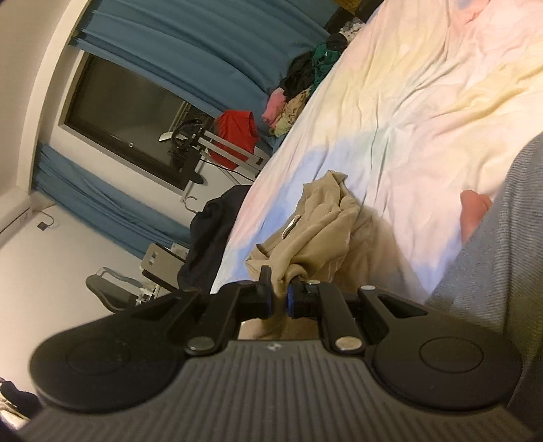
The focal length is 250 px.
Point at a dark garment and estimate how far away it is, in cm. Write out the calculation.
Location: (212, 224)
Endpoints: (190, 227), (226, 241)
Apparent size = sqrt((226 - 190)^2 + (241 - 227)^2) = 39 px
Actual size ≈ 13.4 cm
Depth = focal length * actual size / apparent size = 250 * 13.4 / 39 = 85.9 cm
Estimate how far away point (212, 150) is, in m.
1.310
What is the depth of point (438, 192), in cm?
23.1
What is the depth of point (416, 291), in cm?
20.9
